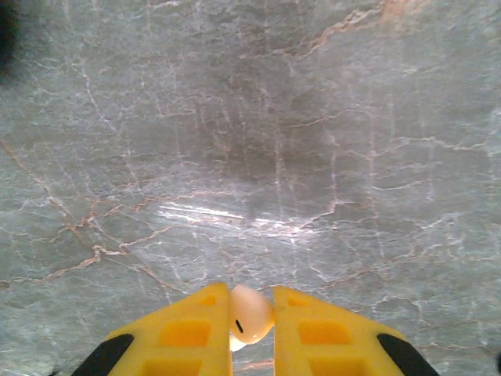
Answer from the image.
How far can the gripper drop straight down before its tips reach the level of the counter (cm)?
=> 4.0 centimeters
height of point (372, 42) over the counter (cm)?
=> 0.0 centimeters
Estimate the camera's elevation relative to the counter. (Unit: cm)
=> 10.9 centimeters
